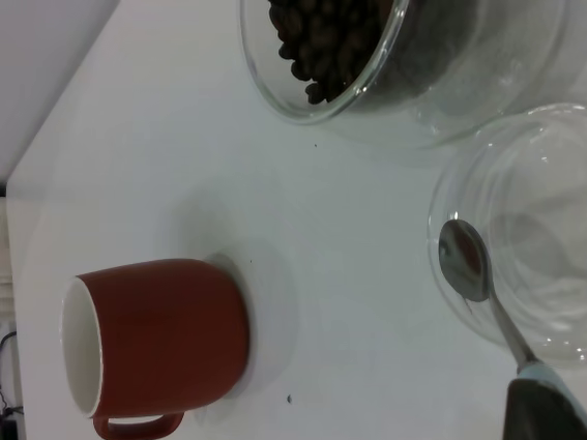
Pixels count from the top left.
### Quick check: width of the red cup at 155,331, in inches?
4.3in.

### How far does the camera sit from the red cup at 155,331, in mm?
337mm.

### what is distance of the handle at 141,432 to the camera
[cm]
40.6cm.

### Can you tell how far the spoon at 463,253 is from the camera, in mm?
204mm.

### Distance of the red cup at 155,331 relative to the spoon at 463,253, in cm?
19.4cm.

